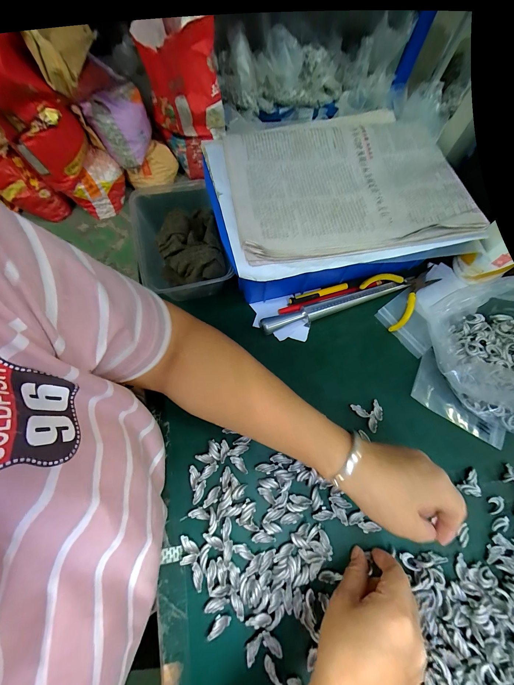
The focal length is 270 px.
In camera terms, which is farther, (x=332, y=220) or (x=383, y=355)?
(x=383, y=355)

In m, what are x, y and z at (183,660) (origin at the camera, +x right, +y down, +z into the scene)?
(-0.067, 0.292, 0.245)

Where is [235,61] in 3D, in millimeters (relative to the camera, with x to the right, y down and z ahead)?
(-87, -1148, 1090)

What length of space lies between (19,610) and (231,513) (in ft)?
0.569

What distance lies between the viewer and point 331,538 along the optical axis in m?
0.281

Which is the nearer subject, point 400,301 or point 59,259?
point 59,259

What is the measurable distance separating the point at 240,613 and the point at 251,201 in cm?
42.8

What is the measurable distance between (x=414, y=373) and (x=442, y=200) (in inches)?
8.15

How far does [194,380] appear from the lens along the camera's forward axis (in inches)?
9.13

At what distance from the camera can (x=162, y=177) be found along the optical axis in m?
1.954

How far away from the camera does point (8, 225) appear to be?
148mm

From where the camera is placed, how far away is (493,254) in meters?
0.338

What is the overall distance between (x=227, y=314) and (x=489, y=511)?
38.8 centimetres

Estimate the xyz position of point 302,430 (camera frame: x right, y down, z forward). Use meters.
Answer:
(0.038, 0.074, 0.224)

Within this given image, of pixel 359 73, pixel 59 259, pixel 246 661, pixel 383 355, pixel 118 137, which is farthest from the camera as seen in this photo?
pixel 118 137

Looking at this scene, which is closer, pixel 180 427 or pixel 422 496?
pixel 422 496

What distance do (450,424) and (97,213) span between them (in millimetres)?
2057

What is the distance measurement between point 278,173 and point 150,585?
42.6cm

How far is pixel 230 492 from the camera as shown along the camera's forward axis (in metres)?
0.289

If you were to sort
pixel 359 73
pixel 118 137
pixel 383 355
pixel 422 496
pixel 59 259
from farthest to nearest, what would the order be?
pixel 118 137 → pixel 359 73 → pixel 383 355 → pixel 422 496 → pixel 59 259

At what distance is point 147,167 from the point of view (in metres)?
1.827

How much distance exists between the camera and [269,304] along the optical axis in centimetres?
37.6

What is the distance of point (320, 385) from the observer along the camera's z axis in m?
0.340
